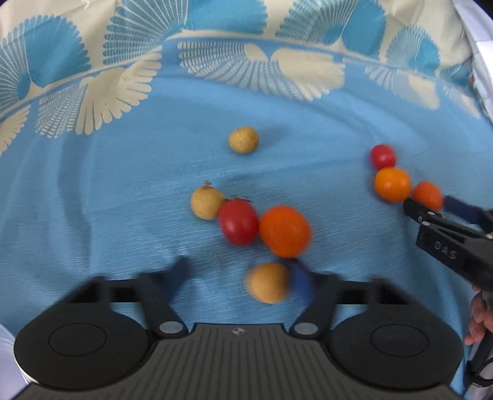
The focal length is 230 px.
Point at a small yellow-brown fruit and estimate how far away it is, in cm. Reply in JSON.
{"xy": [206, 202], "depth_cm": 16.5}
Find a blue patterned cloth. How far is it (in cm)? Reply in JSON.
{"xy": [113, 124], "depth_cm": 22.8}
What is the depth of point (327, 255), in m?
0.162
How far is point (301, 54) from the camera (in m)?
0.309
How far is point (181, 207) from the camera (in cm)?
17.9
